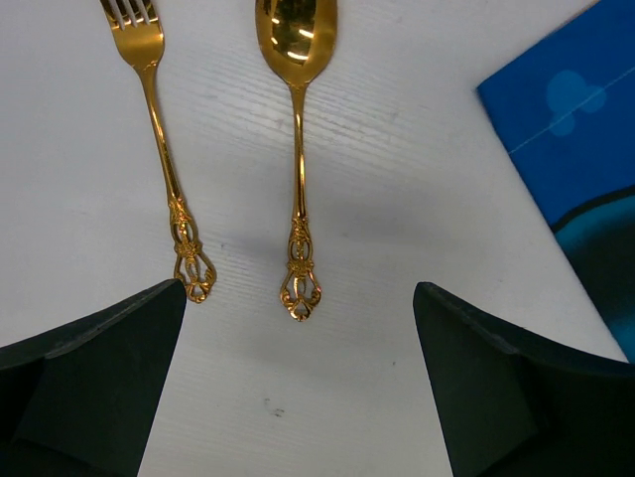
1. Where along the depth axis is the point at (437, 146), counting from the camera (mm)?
224 millimeters
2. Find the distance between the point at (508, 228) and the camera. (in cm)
23.5 centimeters
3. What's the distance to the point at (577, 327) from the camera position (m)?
0.249 meters
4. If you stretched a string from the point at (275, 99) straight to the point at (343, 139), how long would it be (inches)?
1.8 inches
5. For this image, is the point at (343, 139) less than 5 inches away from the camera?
no
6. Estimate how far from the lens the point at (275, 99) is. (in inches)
8.6 inches
